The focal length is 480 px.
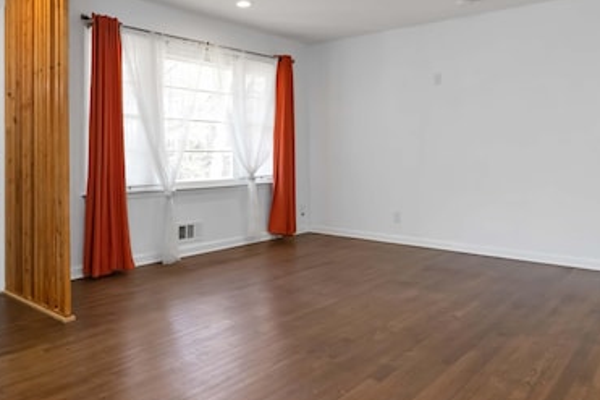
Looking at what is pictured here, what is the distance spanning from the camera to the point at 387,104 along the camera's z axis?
6.39 m

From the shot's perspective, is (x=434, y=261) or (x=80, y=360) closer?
(x=80, y=360)

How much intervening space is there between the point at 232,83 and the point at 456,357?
13.1 ft

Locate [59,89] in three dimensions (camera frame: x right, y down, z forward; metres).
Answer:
(-1.67, -0.76, 3.15)

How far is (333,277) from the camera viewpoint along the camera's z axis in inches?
182

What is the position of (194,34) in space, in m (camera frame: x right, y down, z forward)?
(-1.20, -1.87, 5.27)

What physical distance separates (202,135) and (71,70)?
1.65 meters

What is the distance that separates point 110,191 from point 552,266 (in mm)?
4447

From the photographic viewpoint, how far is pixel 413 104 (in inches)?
243

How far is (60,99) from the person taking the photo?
3.16 m

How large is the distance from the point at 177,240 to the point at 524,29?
14.2 feet

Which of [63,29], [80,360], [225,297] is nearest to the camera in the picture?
[80,360]

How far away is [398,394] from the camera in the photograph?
2445mm

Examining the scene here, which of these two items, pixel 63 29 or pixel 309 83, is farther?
pixel 309 83

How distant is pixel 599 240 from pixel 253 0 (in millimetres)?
4168

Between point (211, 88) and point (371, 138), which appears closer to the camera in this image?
point (211, 88)

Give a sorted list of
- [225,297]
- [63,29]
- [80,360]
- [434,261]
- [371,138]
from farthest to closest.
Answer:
1. [371,138]
2. [434,261]
3. [225,297]
4. [63,29]
5. [80,360]

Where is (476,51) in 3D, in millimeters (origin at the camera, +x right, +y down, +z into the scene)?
(1977, -1708, 5684)

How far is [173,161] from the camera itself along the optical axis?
5093 millimetres

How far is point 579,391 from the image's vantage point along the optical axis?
8.42 ft

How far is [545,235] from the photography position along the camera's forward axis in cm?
541

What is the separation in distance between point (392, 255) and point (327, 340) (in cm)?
274

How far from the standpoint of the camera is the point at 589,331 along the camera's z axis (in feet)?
11.2
